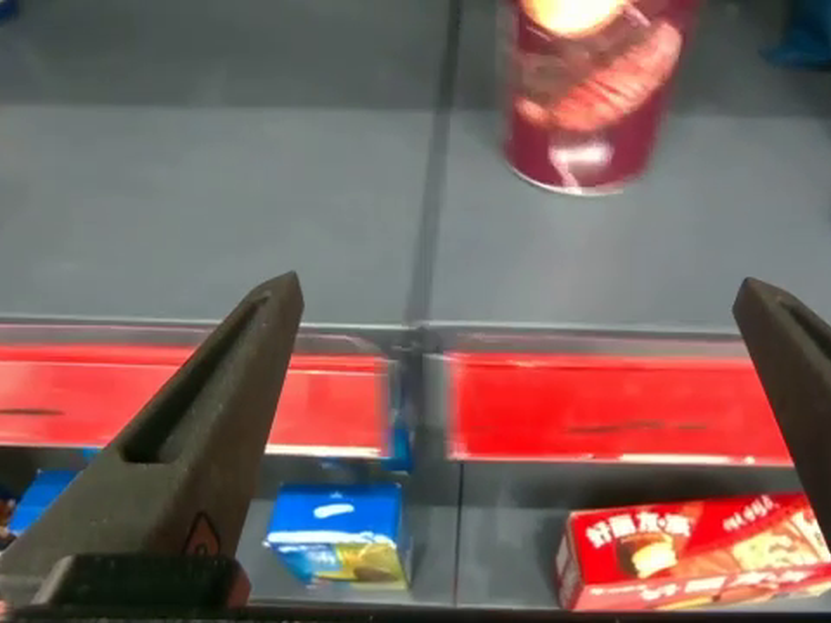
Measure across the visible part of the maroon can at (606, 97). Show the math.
Real span ~ 6.3 cm
Endpoints: (506, 97), (663, 97)
Span in the image = 663 - 506 = 157 px
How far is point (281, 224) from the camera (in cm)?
23.7
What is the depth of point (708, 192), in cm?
25.0
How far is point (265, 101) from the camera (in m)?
0.293
